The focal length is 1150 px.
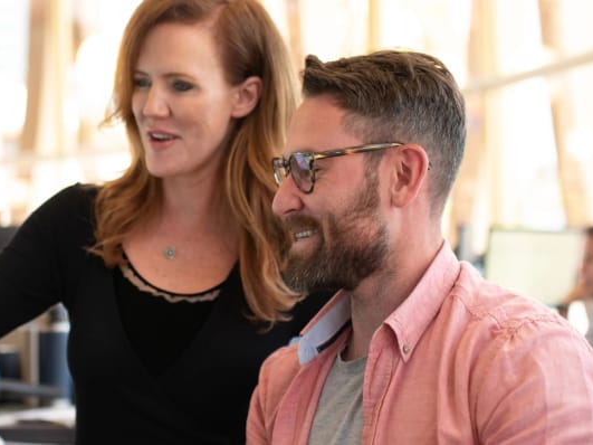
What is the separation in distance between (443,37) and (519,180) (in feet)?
3.41

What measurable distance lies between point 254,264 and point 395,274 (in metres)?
0.39

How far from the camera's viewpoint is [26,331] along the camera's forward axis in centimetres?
505

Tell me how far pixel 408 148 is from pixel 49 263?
70cm

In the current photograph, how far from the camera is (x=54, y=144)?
35.9 ft

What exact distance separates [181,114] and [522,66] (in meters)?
5.57

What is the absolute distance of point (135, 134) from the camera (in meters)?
2.02

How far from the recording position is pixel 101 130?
2.04m

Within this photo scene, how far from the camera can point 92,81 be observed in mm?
10920

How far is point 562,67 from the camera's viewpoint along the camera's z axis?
657 centimetres

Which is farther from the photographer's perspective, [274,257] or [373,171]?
[274,257]

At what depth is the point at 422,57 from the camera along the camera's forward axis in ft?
5.16

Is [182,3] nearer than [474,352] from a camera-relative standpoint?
No

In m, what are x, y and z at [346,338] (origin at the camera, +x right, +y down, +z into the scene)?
(0.07, 0.16, 1.64)

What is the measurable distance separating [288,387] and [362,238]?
0.25m

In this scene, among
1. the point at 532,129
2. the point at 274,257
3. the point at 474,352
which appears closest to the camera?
the point at 474,352

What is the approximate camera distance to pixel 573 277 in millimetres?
4957

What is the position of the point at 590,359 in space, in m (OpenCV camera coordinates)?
(0.32, 0.15, 1.33)

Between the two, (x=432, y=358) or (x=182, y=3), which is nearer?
(x=432, y=358)

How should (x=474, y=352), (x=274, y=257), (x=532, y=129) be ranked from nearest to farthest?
(x=474, y=352) → (x=274, y=257) → (x=532, y=129)

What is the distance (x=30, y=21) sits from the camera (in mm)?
10939

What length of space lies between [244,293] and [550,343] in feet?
2.07

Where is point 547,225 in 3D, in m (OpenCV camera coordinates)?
(1.50, 0.02, 7.18)
